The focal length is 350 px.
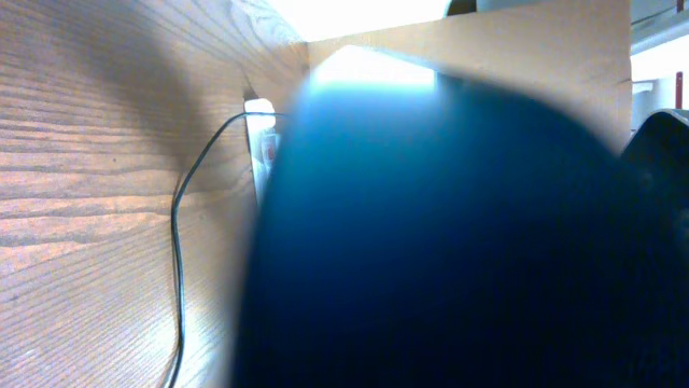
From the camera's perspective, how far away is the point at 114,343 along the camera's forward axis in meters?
0.28

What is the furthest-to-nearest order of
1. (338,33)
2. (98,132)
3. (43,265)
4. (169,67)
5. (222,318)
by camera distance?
1. (338,33)
2. (222,318)
3. (169,67)
4. (98,132)
5. (43,265)

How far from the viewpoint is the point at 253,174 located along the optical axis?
557mm

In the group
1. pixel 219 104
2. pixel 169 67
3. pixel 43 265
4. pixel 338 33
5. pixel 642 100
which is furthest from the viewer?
pixel 642 100

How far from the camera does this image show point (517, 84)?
83.9 cm

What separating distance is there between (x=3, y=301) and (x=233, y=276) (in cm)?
27.6

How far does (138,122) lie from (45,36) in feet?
0.30

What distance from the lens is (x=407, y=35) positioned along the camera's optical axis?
883 mm

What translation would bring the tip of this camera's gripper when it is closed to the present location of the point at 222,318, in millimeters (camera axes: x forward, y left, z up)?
(341, 156, -122)

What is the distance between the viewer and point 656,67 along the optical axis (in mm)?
2443

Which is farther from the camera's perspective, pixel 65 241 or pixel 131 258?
pixel 131 258

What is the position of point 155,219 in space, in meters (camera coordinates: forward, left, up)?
(0.334, 0.184, -0.024)

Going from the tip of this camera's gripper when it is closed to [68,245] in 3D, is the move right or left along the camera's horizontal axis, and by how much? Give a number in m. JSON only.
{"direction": "left", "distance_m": 0.197}

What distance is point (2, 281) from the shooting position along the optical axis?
0.20 m

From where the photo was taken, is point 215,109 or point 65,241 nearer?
point 65,241

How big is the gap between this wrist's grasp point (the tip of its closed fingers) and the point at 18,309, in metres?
0.23

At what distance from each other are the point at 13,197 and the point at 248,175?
33.3 cm

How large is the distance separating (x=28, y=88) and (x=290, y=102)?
1.861 ft

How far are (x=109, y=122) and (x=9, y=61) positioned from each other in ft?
0.25

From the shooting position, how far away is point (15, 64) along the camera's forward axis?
22.0 cm

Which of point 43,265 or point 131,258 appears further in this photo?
point 131,258

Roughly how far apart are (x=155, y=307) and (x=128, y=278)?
0.144 feet

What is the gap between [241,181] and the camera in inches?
20.40

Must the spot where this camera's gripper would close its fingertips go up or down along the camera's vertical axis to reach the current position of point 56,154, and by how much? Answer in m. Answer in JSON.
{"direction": "up", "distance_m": 0.062}

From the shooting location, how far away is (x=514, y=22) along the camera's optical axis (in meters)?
0.82

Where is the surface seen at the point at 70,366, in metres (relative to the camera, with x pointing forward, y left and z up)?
(0.240, 0.192, -0.120)

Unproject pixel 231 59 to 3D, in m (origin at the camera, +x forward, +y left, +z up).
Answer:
(0.513, 0.170, 0.198)
